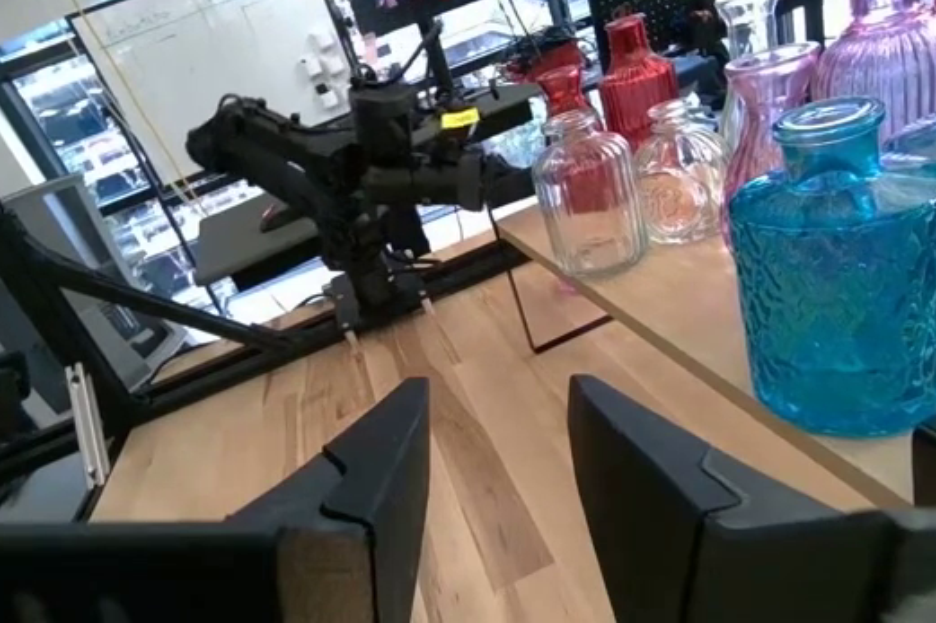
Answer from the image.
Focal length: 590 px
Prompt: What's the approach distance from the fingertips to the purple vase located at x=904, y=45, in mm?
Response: Estimated 183 millimeters.

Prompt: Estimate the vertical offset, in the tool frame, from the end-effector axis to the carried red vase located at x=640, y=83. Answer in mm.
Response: You'd move 55 millimeters up.

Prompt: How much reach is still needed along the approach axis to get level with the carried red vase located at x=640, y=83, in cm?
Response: 37.3 centimeters or so.

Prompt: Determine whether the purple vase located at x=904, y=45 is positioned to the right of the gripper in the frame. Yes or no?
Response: Yes

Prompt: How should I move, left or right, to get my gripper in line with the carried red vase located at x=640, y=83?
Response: Easy: right.

